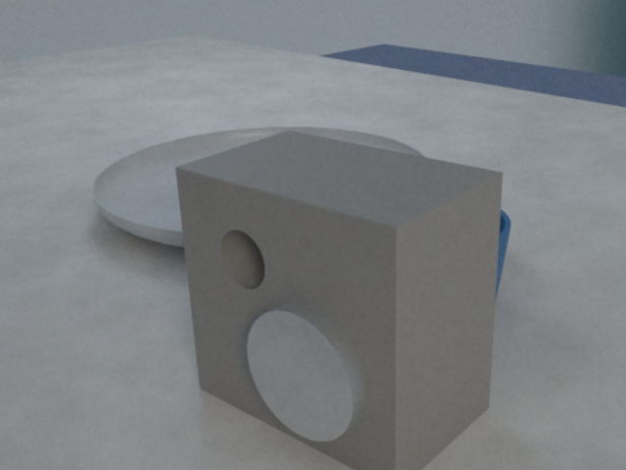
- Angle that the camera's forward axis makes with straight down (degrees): 67°
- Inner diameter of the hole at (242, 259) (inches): 0.8 inches
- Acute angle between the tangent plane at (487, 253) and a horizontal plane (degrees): 90°
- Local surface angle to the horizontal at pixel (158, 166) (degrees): 32°
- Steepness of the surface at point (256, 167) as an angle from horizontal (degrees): 0°
